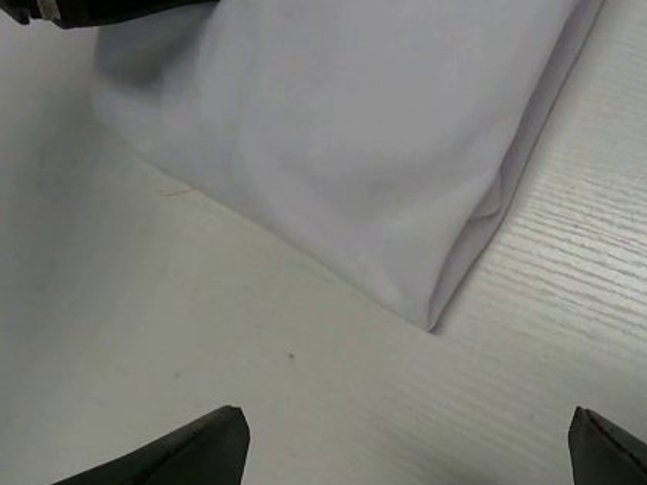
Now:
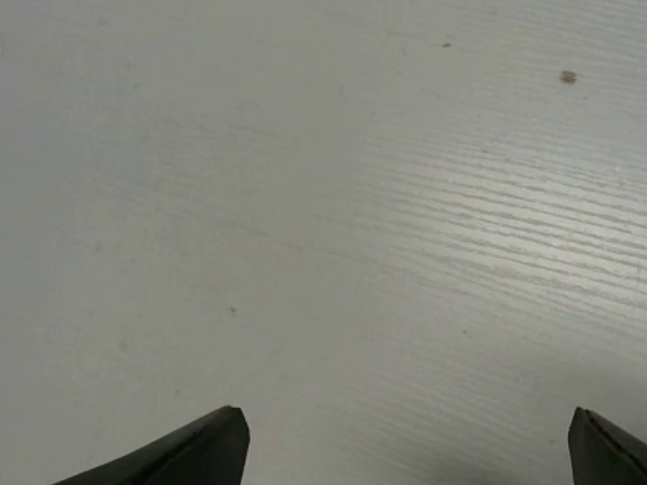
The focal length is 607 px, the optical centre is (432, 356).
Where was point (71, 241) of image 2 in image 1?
[139, 261]
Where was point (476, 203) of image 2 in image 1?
[560, 279]
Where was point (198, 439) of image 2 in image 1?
on the gripper
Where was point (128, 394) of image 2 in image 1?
[177, 423]
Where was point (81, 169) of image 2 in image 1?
[157, 189]
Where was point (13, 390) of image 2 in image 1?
[66, 400]
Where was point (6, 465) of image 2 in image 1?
[51, 474]
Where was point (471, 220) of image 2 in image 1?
[553, 296]
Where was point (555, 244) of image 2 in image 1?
[642, 335]
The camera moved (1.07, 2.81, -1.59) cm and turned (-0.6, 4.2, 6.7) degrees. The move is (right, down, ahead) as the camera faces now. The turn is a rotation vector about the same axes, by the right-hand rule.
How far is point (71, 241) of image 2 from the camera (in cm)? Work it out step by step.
Match in image 1: (139, 261)
Lens distortion: small
Without the rotation = (139, 261) rotated by (0.6, -4.2, -6.7) degrees = (72, 290)
Disparity in y = 290 - 241 = 49 px
Pixels from centre = 290 - 356 = -66 px
Depth = (focal length * move down - pixels from centre * move ahead) / disparity = (607 * 2.81 - (-66) * (-1.59)) / 49 = (1705.67 - 104.94) / 49 = 1600.73 / 49 = 32.7 cm
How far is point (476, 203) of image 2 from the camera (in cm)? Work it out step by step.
Match in image 1: (560, 279)
Lens distortion: small
Without the rotation = (560, 279) rotated by (0.6, -4.2, -6.7) degrees = (504, 262)
Disparity in y = 262 - 203 = 59 px
Pixels from centre = 262 - 356 = -94 px
Depth = (focal length * move down - pixels from centre * move ahead) / disparity = (607 * 2.81 - (-94) * (-1.59)) / 59 = (1705.67 - 149.46) / 59 = 1556.21 / 59 = 26.4 cm
